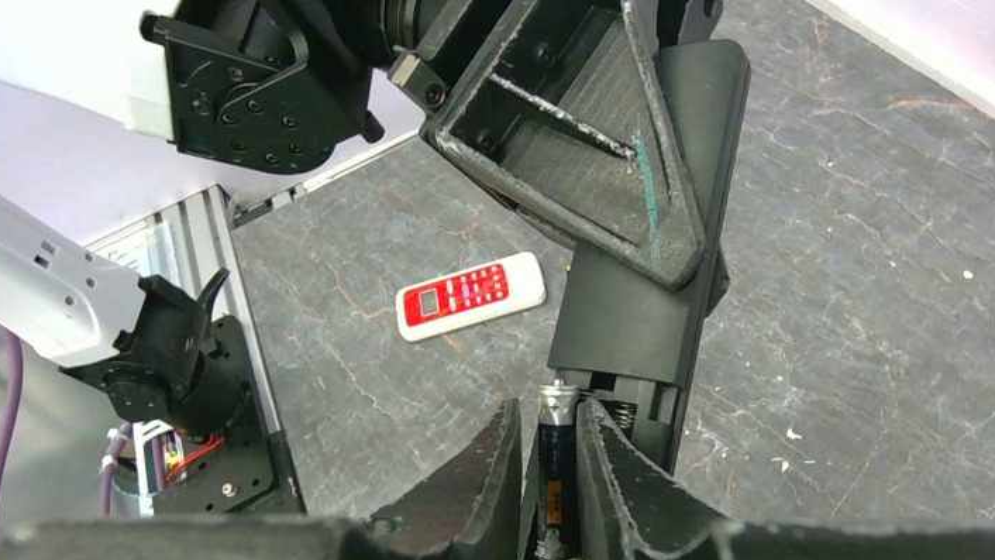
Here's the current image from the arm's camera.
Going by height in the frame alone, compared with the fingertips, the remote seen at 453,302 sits higher.
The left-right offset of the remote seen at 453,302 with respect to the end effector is 0.090 metres left.
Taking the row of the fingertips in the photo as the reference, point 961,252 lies above it.
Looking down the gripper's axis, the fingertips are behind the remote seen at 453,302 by 0.286 metres.
